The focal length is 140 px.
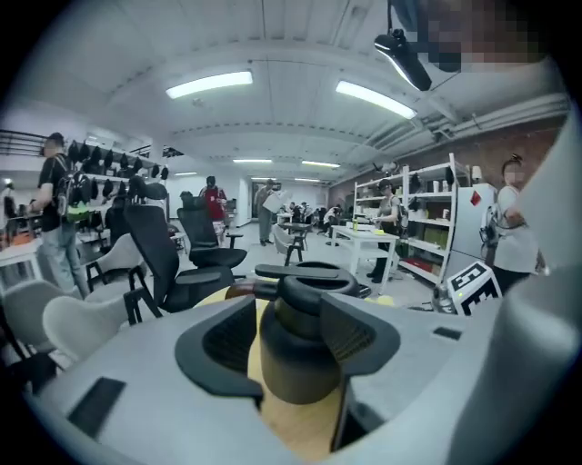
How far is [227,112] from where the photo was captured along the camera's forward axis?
2127 millimetres

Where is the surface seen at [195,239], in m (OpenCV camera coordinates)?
(-1.084, 0.123, 1.422)

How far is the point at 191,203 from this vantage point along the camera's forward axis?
4.768 feet

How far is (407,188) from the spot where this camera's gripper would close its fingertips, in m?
3.095

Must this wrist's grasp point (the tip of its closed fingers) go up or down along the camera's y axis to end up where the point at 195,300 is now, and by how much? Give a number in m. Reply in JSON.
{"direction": "down", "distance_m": 0.362}

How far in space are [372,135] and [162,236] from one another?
4060mm

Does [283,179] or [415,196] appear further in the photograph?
[283,179]

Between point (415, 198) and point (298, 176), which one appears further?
point (298, 176)

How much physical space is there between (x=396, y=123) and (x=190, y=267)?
4914 millimetres

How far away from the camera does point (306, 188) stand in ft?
18.663

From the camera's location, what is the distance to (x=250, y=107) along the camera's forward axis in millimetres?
2058

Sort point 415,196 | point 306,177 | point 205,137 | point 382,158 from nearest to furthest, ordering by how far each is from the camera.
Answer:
1. point 415,196
2. point 205,137
3. point 382,158
4. point 306,177

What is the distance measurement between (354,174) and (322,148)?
1876 millimetres

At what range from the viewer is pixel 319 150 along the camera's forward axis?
3.974m

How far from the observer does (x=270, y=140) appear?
11.324 ft

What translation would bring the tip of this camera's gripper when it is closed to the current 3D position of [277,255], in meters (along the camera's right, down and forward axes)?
(-0.263, 0.550, 2.920)

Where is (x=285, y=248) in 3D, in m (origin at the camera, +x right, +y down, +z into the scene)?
(-0.045, 0.212, 1.466)

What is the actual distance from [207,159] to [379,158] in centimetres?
603.8

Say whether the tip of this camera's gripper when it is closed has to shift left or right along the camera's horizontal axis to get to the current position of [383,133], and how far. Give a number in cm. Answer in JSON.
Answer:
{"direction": "right", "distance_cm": 210.8}

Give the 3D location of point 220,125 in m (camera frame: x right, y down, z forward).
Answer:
(-1.609, -2.424, 2.585)

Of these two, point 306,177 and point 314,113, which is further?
point 306,177

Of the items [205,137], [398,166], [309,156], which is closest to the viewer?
[398,166]

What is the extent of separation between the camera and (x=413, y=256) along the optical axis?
2.137 metres

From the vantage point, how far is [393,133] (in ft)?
6.853

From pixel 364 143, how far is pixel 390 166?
0.868 m

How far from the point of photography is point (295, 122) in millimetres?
2582

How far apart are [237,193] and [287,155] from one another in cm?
255.0
